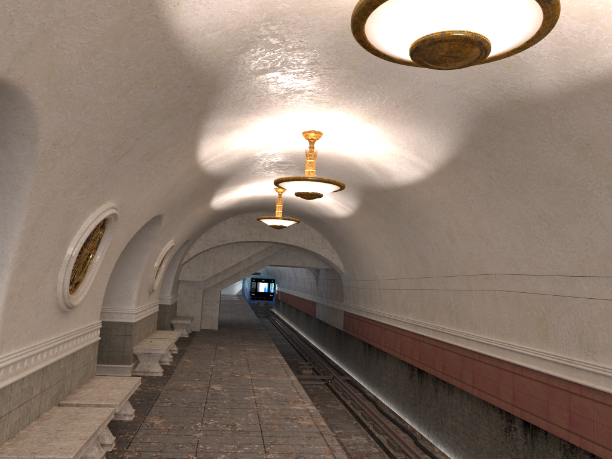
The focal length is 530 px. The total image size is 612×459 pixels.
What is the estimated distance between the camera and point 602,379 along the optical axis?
17.9ft

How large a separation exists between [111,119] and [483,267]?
5703 mm

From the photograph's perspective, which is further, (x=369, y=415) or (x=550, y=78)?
(x=369, y=415)

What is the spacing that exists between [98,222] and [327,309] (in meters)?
16.1

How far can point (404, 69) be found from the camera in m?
5.03

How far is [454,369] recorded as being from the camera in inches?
355

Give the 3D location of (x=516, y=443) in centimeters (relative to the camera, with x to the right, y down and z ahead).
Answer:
(285, 289, 717)

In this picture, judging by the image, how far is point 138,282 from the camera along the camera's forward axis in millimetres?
9876

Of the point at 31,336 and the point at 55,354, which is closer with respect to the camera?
the point at 31,336

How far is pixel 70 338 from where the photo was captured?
19.0 feet

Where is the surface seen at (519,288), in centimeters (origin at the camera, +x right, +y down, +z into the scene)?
(280, 77, 696)

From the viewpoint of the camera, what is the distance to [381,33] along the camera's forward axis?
2.69 metres

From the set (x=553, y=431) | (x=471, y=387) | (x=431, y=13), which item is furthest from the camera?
(x=471, y=387)

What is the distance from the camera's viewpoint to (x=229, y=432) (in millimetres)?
6584

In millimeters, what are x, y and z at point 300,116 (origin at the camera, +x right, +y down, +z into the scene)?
(-64, -1433, 6707)

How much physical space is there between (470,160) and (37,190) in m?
4.68

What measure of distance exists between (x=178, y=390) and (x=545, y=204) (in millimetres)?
6311

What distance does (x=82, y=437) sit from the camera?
4494mm

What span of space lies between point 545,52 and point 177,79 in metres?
2.87

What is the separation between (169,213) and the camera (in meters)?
9.11

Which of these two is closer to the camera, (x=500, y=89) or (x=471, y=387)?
(x=500, y=89)

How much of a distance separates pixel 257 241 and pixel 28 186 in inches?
526

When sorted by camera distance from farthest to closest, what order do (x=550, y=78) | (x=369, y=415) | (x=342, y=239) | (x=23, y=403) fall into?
(x=342, y=239), (x=369, y=415), (x=23, y=403), (x=550, y=78)
